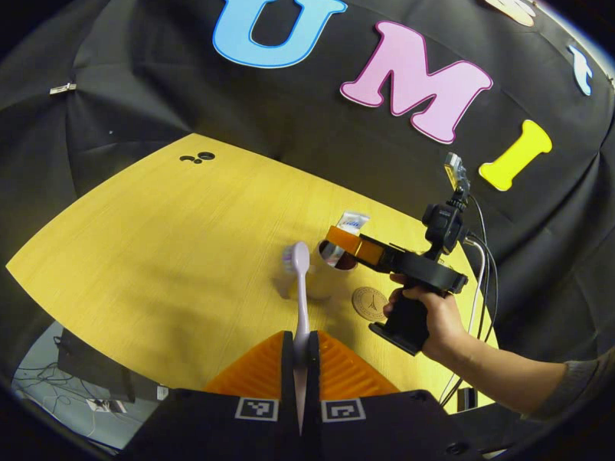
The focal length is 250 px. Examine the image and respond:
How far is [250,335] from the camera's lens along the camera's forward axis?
33.6 centimetres

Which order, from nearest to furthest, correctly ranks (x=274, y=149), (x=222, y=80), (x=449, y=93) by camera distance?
(x=449, y=93)
(x=222, y=80)
(x=274, y=149)

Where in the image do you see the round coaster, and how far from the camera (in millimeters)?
(369, 303), 472 millimeters

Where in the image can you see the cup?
(337, 254)

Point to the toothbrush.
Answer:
(300, 291)

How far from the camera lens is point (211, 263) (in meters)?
0.409

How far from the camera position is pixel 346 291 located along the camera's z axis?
1.571 feet

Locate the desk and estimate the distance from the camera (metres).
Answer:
[144,253], 0.362 metres

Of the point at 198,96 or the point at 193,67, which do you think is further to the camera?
the point at 198,96

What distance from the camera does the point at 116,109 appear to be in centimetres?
49.9

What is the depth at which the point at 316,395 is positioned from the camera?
76 millimetres

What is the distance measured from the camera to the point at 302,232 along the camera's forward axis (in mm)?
573

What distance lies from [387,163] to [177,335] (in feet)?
2.341

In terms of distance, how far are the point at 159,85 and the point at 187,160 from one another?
0.314 m

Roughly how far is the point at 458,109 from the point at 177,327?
827mm

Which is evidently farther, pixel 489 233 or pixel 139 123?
pixel 489 233

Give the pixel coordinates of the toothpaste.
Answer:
(351,220)

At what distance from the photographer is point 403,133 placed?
1.976 feet

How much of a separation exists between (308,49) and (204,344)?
73.2 centimetres

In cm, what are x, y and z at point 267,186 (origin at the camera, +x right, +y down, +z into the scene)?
(-11.2, -14.0, 67.2)

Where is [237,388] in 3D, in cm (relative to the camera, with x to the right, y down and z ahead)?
(-2.9, 7.4, 7.8)

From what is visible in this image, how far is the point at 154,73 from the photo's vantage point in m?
0.484
